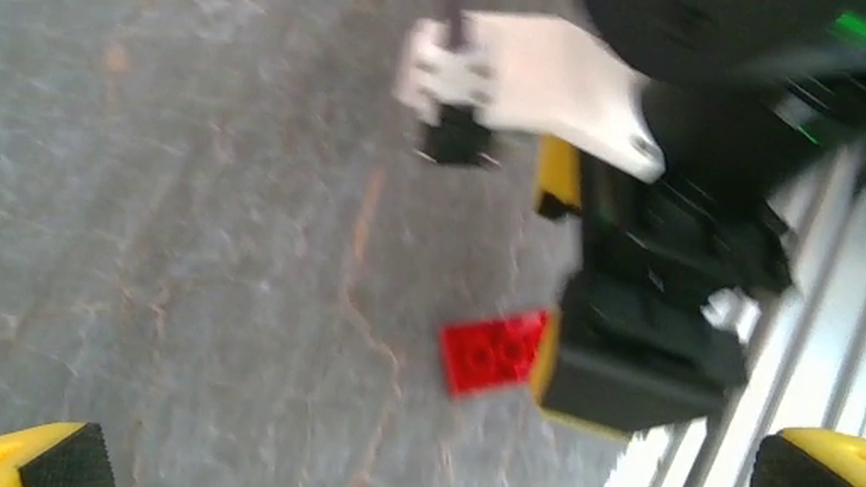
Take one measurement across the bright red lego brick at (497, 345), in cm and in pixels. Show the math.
True size ≈ 3.0 cm
Endpoints: (493, 322), (504, 385)
Size in pixels = √((504 − 493)² + (385 − 322)²) = 64 px
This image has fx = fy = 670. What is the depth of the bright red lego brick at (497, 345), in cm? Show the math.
Distance from the camera = focal length × true size / size in pixels = 670 × 3.0 / 64 = 31.4 cm
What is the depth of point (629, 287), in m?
0.191
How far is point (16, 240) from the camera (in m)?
0.337
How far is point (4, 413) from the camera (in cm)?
30.4
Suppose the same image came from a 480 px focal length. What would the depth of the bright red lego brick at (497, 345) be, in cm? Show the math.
Distance from the camera = focal length × true size / size in pixels = 480 × 3.0 / 64 = 22.5 cm
